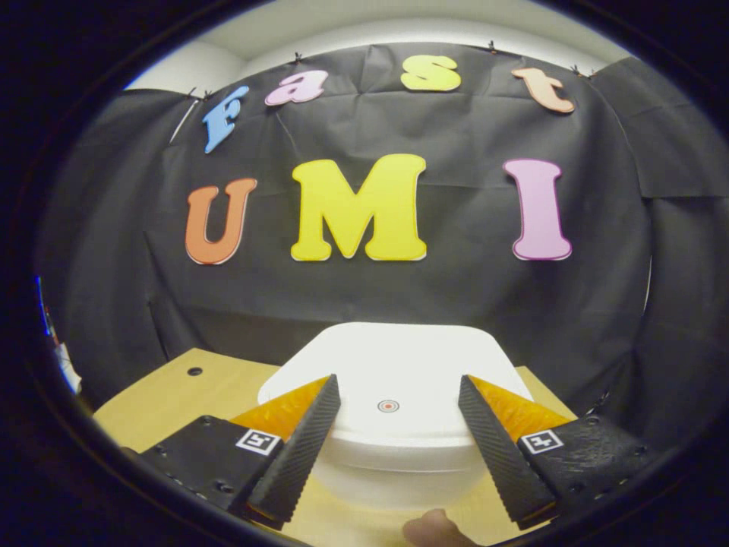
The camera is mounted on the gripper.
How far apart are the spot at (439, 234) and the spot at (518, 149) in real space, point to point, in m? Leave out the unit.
0.351
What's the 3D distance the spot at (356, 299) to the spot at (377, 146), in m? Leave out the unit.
0.444
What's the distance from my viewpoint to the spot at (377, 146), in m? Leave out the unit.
0.541
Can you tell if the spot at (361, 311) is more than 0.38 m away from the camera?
yep
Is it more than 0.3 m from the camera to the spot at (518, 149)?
yep
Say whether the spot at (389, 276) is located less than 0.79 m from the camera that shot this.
yep
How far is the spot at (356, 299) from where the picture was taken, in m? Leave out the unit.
0.592
